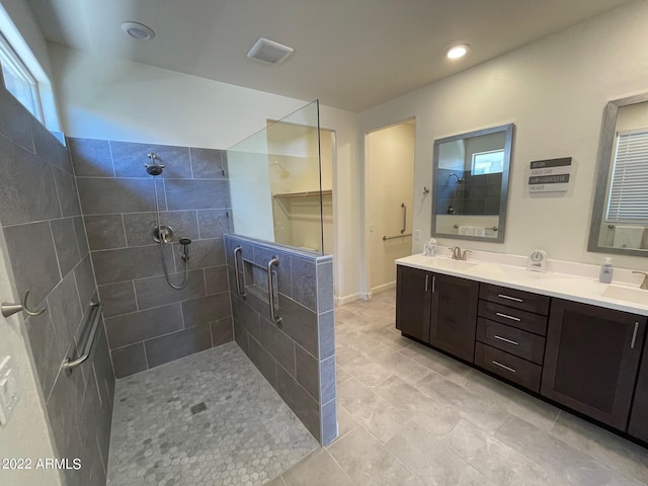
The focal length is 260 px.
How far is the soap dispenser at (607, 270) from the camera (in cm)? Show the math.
Endpoints: (609, 257), (604, 283)
True size ≈ 18.2 cm
Size in pixels = √((609 - 604)² + (283 - 257)²) = 26 px
Depth = focal length · true size / size in pixels = 260 · 18.2 / 26 = 182.0 cm
